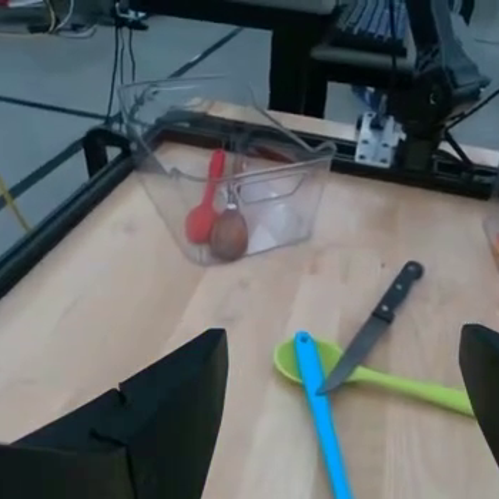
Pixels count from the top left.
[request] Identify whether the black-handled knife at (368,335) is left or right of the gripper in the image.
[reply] right
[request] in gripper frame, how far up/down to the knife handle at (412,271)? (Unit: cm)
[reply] down 11.7 centimeters
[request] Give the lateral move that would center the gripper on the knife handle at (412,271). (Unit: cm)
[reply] right 10.7 centimeters
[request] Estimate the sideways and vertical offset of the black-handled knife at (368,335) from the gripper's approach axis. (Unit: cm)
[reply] right 5.0 centimeters, down 14.2 centimeters
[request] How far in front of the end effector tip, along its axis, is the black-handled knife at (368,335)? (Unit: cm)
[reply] about 25.8 centimeters
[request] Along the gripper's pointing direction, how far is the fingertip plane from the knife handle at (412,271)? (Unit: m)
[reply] about 0.349 meters
